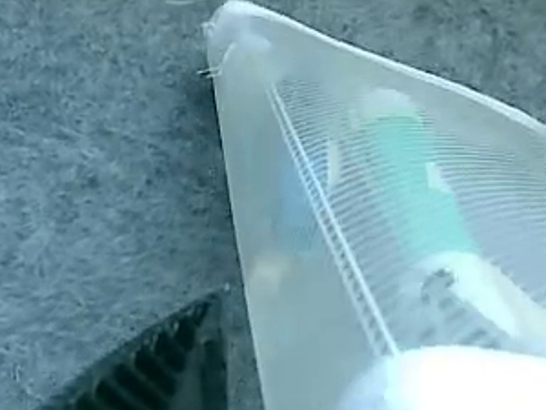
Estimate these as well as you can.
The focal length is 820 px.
### Estimate the distance that separates pixel (82, 155) and pixel (73, 323).
A) 0.097 metres B) 0.058 metres C) 0.162 metres D) 0.271 metres
B

### Pixel (73, 323) is how far from the camera?
A) 0.272 metres B) 0.414 metres C) 0.630 metres D) 0.958 metres
A

### Of the two, pixel (481, 84) and pixel (162, 367), which one is farther back?
A) pixel (162, 367) B) pixel (481, 84)
B

### How much distance separates the camera from pixel (82, 155)?
A) 0.095 metres B) 0.198 metres C) 0.138 metres D) 0.286 metres
D

